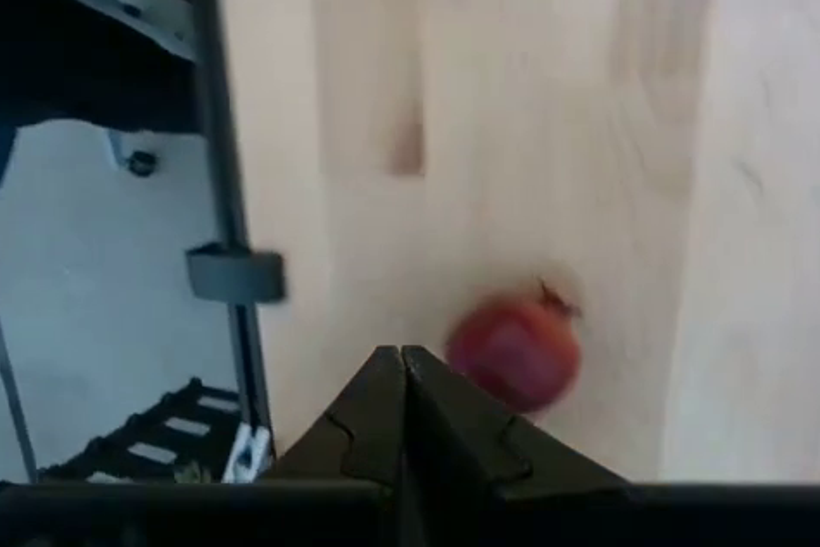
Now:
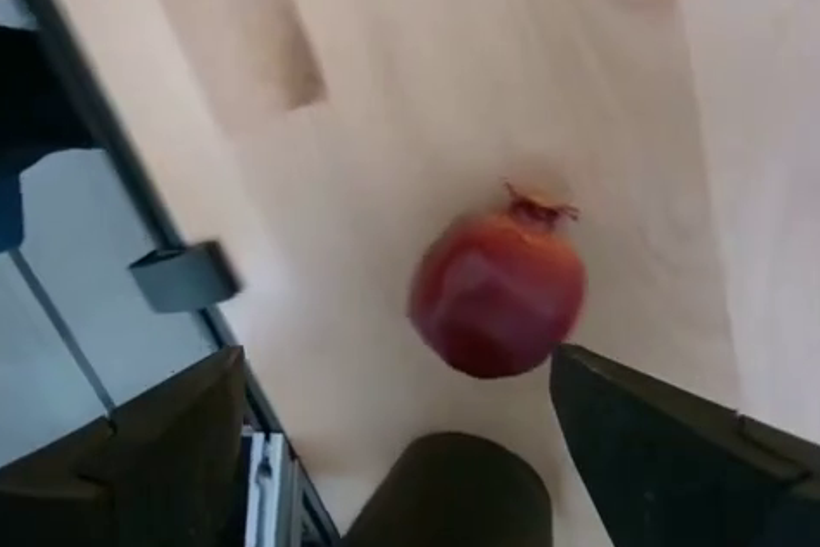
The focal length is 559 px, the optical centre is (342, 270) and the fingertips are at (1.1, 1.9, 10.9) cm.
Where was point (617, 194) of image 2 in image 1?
[614, 310]
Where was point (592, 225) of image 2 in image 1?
[590, 325]
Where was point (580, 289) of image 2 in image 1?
[574, 369]
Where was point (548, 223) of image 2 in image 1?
[563, 316]
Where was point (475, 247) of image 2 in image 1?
[516, 320]
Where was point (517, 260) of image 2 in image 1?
[542, 337]
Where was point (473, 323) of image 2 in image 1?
[500, 373]
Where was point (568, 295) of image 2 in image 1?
[565, 372]
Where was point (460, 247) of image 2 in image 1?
[504, 317]
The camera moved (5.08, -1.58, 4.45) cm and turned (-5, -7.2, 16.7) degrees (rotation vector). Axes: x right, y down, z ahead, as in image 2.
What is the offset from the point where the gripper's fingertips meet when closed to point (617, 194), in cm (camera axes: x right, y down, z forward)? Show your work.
Same point in image 1: (614, 310)
Lens distortion: small
Without the rotation = (614, 310) rotated by (5, 7.2, -16.7) degrees = (700, 166)
Disparity in x = 700 - 617 = 83 px
Pixels from centre = 700 - 342 = 358 px
Depth = (focal length * move right - pixels from centre * move ahead) / disparity = (559 * 5.08 - 358 * 4.45) / 83 = (2839.72 - 1593.1) / 83 = 1246.62 / 83 = 15.0 cm
Right of the camera = (x - centre x) * depth / focal length = (617 - 342) * 15.0 / 559 = 7.4 cm
Down from the camera = (y - centre y) * depth / focal length = (194 - 270) * 15.0 / 559 = -2.0 cm
Offset = (right, down, depth) - fingertips = (7.4, -2.0, 15.0) - (1.1, 1.9, 10.9) = (6.3, -3.9, 4.1) cm
Between the fingers? no
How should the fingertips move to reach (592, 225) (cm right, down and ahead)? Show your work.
Same point in image 1: (590, 325)
Lens distortion: small
Without the rotation = (590, 325) rotated by (5, 7.2, -16.7) degrees = (678, 190)
Disparity in x = 678 - 592 = 86 px
Pixels from centre = 678 - 342 = 336 px
Depth = (focal length * move right - pixels from centre * move ahead) / disparity = (559 * 5.08 - 336 * 4.45) / 86 = (2839.72 - 1495.2) / 86 = 1344.52 / 86 = 15.6 cm
Right of the camera = (x - centre x) * depth / focal length = (592 - 342) * 15.6 / 559 = 7.0 cm
Down from the camera = (y - centre y) * depth / focal length = (225 - 270) * 15.6 / 559 = -1.3 cm
Offset = (right, down, depth) - fingertips = (7.0, -1.3, 15.6) - (1.1, 1.9, 10.9) = (5.9, -3.2, 4.7) cm
Between the fingers? no
